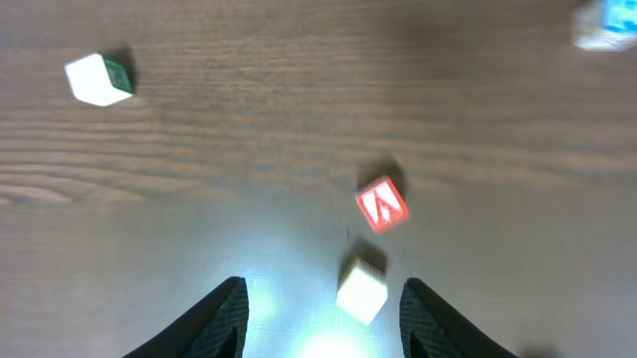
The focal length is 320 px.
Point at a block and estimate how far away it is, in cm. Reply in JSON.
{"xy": [98, 76], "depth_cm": 25.8}
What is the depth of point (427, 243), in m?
0.271
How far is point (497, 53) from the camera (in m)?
0.261
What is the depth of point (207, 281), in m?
0.288
